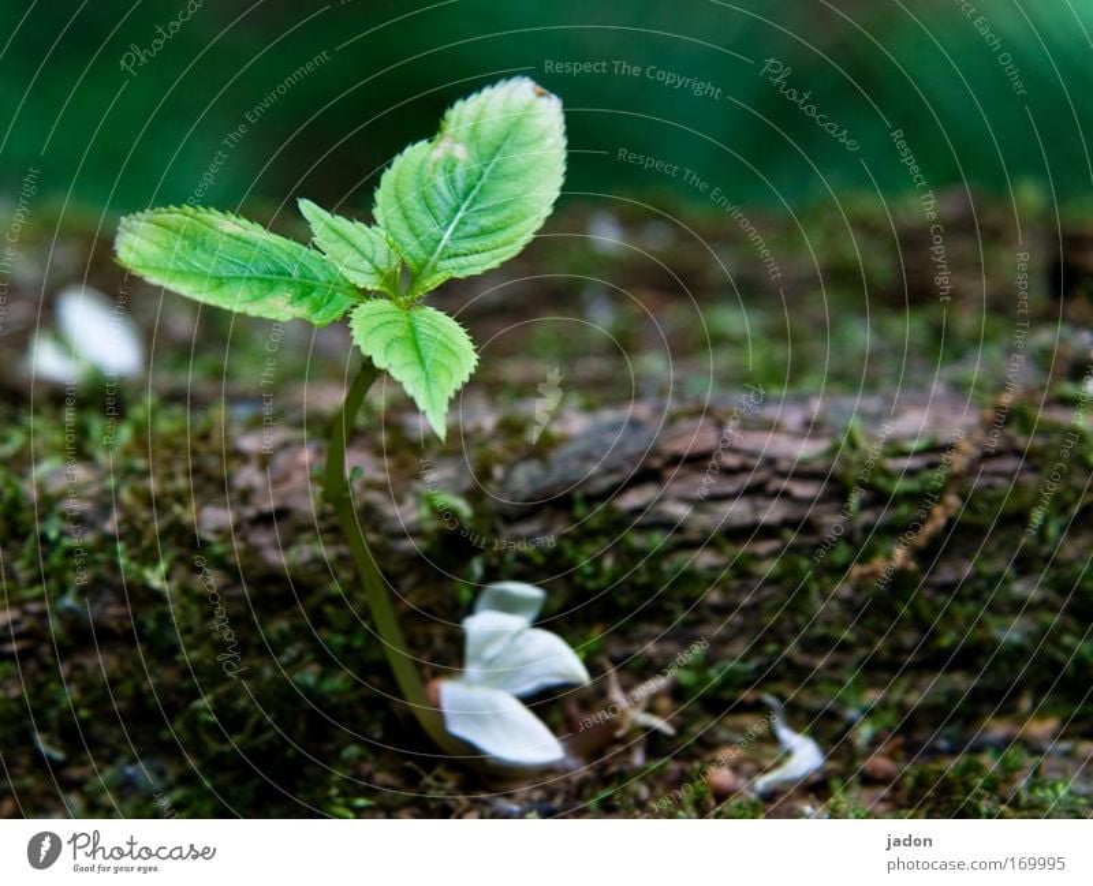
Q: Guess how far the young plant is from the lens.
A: 16.4 cm.
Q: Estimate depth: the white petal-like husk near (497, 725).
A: 18.1 cm.
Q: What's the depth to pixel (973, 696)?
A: 19.9 cm.
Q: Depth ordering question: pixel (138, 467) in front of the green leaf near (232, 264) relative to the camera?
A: No.
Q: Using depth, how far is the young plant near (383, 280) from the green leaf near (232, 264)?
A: 1.6 cm.
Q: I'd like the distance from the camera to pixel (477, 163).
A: 16.7 cm.
